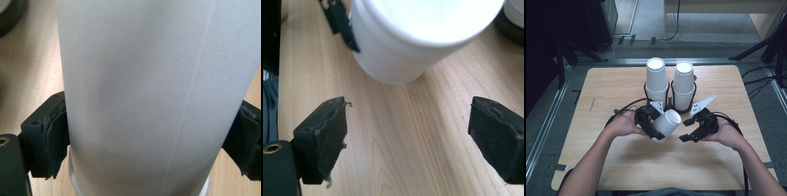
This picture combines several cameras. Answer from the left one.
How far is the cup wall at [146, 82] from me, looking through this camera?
4.5 cm
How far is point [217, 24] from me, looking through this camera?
4.0 cm
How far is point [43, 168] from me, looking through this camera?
7.0 cm
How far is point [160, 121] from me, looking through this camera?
5.0 cm
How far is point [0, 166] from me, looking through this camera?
5.0 cm
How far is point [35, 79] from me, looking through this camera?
15.7 cm
